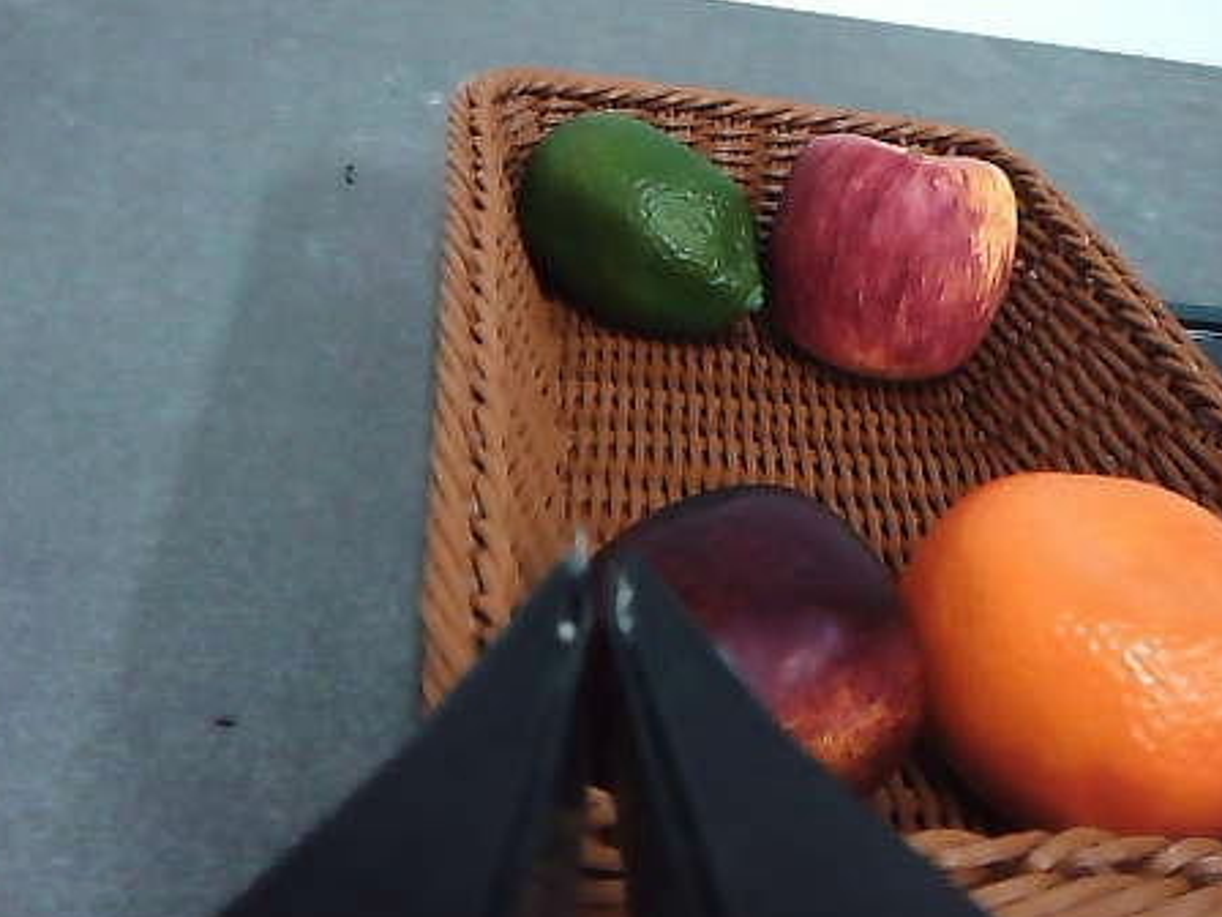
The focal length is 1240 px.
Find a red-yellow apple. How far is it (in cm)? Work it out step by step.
Pixel: (890, 252)
Edges: (774, 239), (1007, 284)
Span in the image = √((1007 − 774)² + (284 − 239)²) = 237 px
True span ≈ 6.7 cm
Distance from the camera = focal length × true span / span in the image = 1240 × 6.7 / 237 = 35.1 cm
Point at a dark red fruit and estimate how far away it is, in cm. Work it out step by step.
Pixel: (797, 623)
Edges: (686, 500), (917, 728)
Span in the image = √((917 − 686)² + (728 − 500)²) = 325 px
True span ≈ 5.5 cm
Distance from the camera = focal length × true span / span in the image = 1240 × 5.5 / 325 = 21.0 cm
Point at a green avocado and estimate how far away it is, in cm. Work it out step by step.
Pixel: (642, 219)
Edges: (530, 158), (757, 309)
Span in the image = √((757 − 530)² + (309 − 158)²) = 273 px
True span ≈ 8.2 cm
Distance from the camera = focal length × true span / span in the image = 1240 × 8.2 / 273 = 37.2 cm
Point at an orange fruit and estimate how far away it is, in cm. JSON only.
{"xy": [1114, 653], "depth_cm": 21.6}
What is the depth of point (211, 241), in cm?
40.5
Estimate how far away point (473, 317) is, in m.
0.274
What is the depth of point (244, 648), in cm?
26.6
